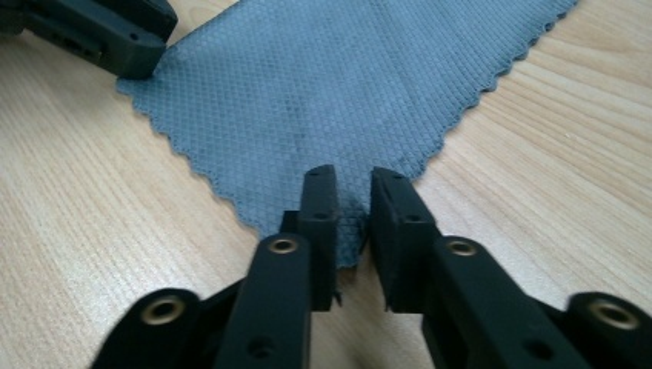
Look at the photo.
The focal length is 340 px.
range to the cloth @ (x=346, y=85): 5.7 inches.
point (x=73, y=97) depth (from camera): 5.6 inches.
more remote of point (x=346, y=42) and point (x=294, y=255): Point (x=346, y=42).
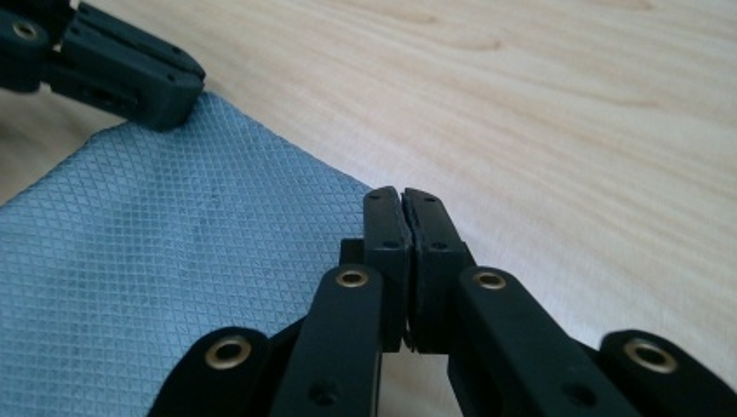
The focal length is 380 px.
range to the cloth @ (x=172, y=235): 4.2 inches.
point (x=506, y=266) depth (from camera): 4.5 inches.
